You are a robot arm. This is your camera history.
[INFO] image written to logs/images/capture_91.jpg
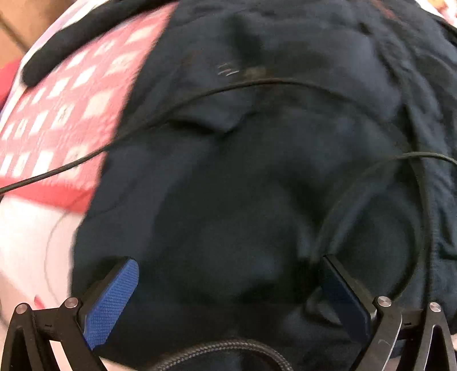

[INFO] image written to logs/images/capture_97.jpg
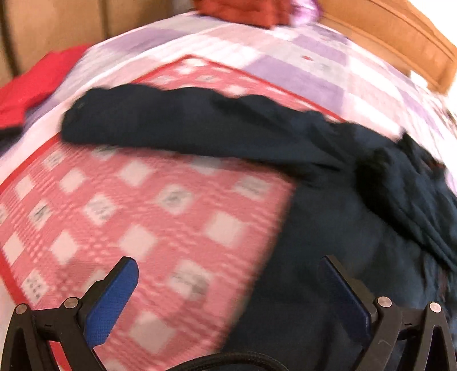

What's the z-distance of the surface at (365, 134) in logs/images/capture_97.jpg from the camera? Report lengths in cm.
28.5 cm

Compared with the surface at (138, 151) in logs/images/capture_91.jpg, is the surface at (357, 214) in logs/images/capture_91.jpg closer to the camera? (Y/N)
Y

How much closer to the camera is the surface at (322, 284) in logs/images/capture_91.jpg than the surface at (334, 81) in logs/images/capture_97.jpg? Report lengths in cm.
34.8 cm

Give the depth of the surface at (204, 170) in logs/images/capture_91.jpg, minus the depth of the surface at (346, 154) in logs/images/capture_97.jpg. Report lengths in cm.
-12.5 cm

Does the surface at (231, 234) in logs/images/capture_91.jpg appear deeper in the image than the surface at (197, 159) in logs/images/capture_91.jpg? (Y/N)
N

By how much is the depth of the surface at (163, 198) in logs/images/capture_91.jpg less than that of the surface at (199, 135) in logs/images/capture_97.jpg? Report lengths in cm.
9.9 cm

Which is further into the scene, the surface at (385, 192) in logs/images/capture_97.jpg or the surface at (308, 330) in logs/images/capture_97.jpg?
the surface at (385, 192) in logs/images/capture_97.jpg

